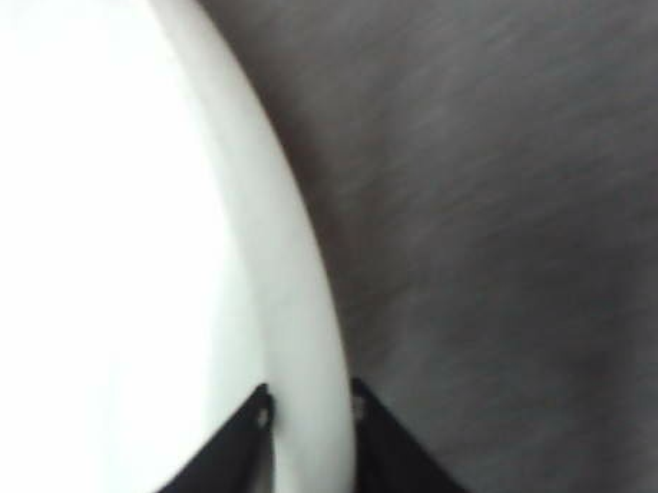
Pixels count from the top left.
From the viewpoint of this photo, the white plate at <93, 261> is 8.0 in away.
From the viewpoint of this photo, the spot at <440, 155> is 5.3 in away.
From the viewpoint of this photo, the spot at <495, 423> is 5.3 in away.
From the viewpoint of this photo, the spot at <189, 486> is 3.4 in away.
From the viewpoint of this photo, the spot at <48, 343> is 8.7 in away.
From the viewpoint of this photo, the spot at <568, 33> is 4.6 in away.
